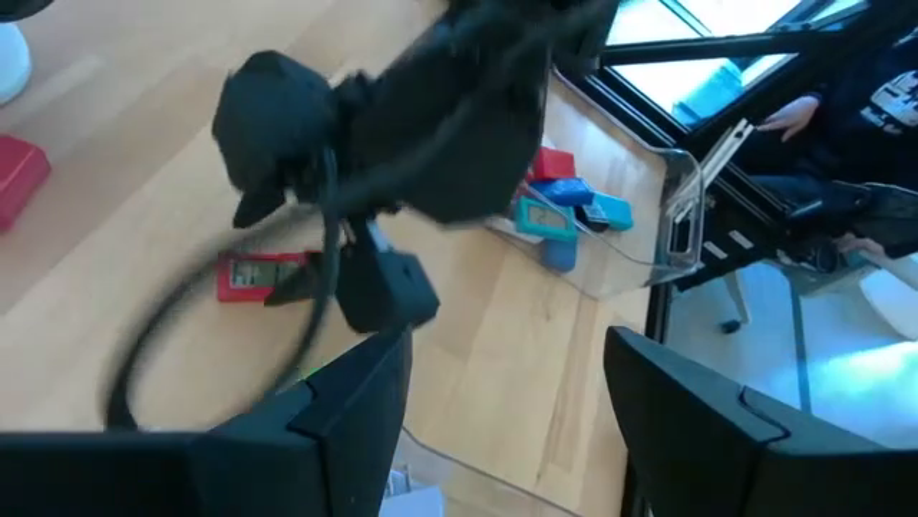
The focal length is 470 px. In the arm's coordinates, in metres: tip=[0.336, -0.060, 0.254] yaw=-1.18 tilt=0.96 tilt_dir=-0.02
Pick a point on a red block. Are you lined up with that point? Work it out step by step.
Red block: pixel (23, 160)
Where the gripper would land if lowered straight down: (290, 454)
Error right in the image ≈ -0.190 m
Error up in the image ≈ 0.154 m
Image right, in the arm's axes = (cos(yaw), sin(yaw)) = (cos(-1.18), sin(-1.18)) = (0.381, -0.925)
Image up, in the arm's axes = (-sin(yaw), cos(yaw)) = (0.925, 0.381)
Move = error right * image right + error up * image up = -0.190 * (0.381, -0.925) + 0.154 * (0.925, 0.381) = (0.070, 0.234) m
Target = tip + move = (0.336, -0.060) + (0.070, 0.234) = (0.406, 0.174) m
Distance to move = sqrt(0.070^2 + 0.234^2) = 0.244 m
Lined up (within 0.02 m)? 0.244 >= 0.02, so no
